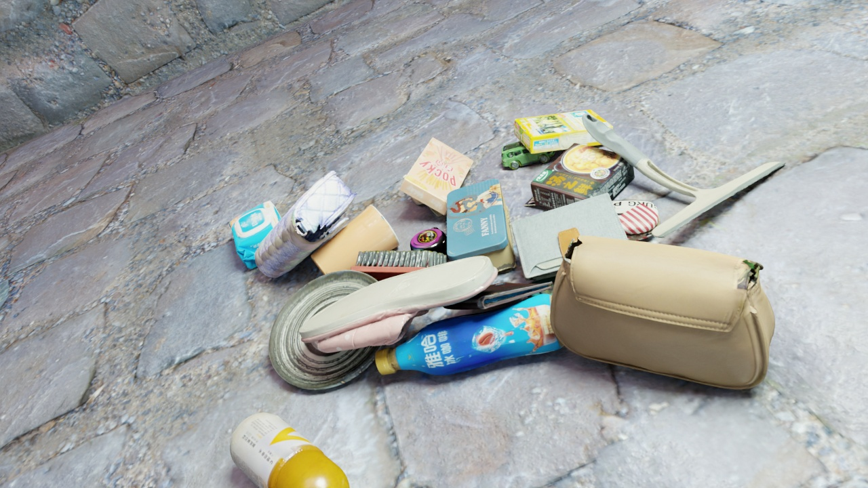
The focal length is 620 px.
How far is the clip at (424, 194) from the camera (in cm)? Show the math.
Opposite edges: (401, 183), (446, 209)
Physical size across the line of sight ≈ 8.6 cm
Size in pixels = √((446 − 401)² + (209 − 183)²) = 52 px
Distance from the camera = focal length × physical size ÷ size in pixels = 620 × 8.6 ÷ 52 = 102.5 cm
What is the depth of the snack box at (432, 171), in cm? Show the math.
Opposite edges: (451, 148), (420, 203)
Physical size across the line of sight ≈ 10.5 cm
Size in pixels = √((451 − 420)² + (203 − 148)²) = 63 px
Distance from the camera = focal length × physical size ÷ size in pixels = 620 × 10.5 ÷ 63 = 103.3 cm
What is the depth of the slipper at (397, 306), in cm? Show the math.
Opposite edges: (314, 347), (489, 259)
Physical size across the line of sight ≈ 23.4 cm
Size in pixels = √((489 − 314)² + (347 − 259)²) = 196 px
Distance from the camera = focal length × physical size ÷ size in pixels = 620 × 23.4 ÷ 196 = 74.0 cm
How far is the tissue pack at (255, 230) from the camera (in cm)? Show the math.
Opposite edges: (271, 201), (241, 261)
Physical size across the line of sight ≈ 11.9 cm
Size in pixels = √((271 − 241)² + (261 − 201)²) = 67 px
Distance from the camera = focal length × physical size ÷ size in pixels = 620 × 11.9 ÷ 67 = 110.1 cm
